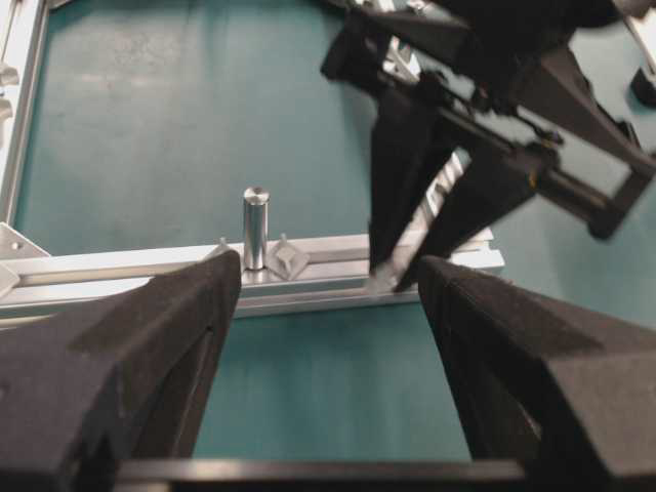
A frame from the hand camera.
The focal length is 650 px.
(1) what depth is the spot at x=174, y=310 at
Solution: That's 0.121 meters.
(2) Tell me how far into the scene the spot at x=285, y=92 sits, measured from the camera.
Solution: Depth: 0.493 meters.
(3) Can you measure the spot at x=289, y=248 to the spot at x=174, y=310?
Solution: Close to 0.231 meters.
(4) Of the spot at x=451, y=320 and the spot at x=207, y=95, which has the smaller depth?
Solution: The spot at x=451, y=320 is nearer the lens.
